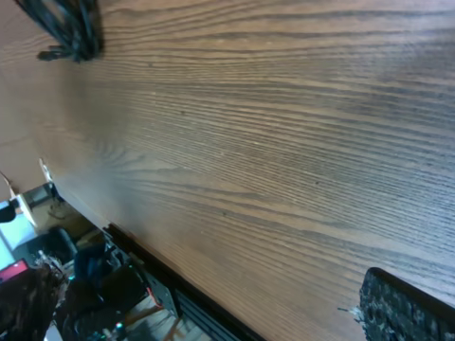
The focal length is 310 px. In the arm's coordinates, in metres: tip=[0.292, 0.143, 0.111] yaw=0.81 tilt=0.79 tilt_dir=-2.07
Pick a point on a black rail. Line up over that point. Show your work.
Black rail: at (158, 275)
Where the gripper would land: (371, 142)
Error right in the image ~ -0.227 m
Error up in the image ~ -0.328 m
Image right, in the arm's axes = (cos(yaw), sin(yaw)) = (cos(0.81), sin(0.81)) = (0.689, 0.724)
Image up, in the arm's axes = (-sin(yaw), cos(yaw)) = (-0.724, 0.689)
Move = error right * image right + error up * image up = -0.227 * (0.689, 0.724) + (-0.328) * (-0.724, 0.689) = (0.081, -0.390) m
Target = tip + move = (0.292, 0.143) + (0.081, -0.390) = (0.373, -0.247) m
Distance to move = sqrt(0.081**2 + (-0.390)**2) = 0.398 m
Lined up before moving (within 0.02 m)? 0.398 >= 0.02, so no
